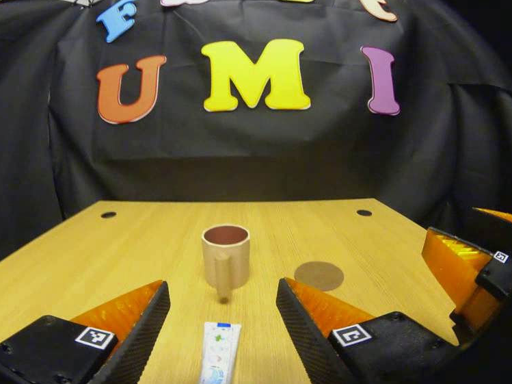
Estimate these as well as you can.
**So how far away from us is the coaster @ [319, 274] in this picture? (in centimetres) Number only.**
31.3

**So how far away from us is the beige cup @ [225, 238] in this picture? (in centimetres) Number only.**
32.4

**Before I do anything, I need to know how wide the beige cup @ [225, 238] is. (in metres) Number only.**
0.061

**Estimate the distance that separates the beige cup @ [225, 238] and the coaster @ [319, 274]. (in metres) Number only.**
0.171

